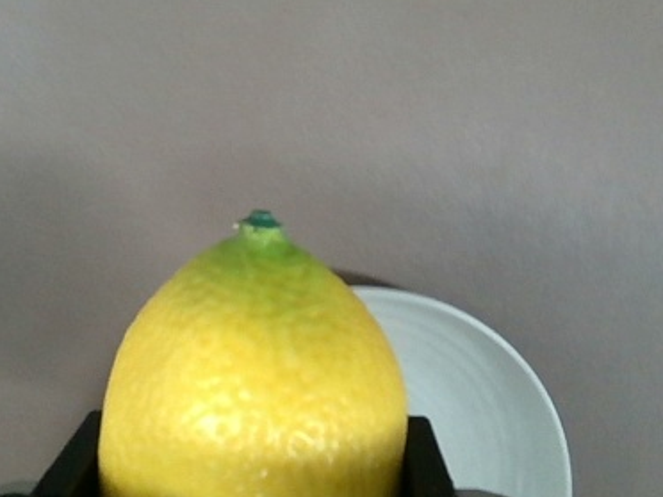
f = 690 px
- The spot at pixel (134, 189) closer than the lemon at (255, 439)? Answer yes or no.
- No
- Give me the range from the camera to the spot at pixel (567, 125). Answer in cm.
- About 30.3 cm
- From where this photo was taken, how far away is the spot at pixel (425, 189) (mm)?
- About 293 mm
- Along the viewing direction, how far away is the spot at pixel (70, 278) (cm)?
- About 26.8 cm
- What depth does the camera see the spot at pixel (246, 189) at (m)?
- About 0.277 m
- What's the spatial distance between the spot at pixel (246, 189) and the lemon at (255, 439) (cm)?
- About 17.3 cm
